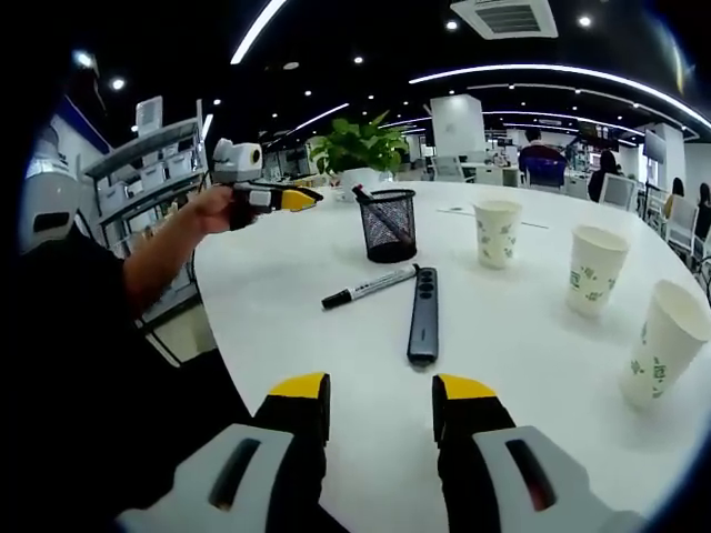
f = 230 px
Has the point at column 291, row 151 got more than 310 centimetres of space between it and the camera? Yes.
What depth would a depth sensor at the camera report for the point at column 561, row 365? 13.6 centimetres or so.
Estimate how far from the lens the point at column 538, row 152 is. It's 178.2 centimetres away.
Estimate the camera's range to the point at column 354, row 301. That's 27.2 centimetres.
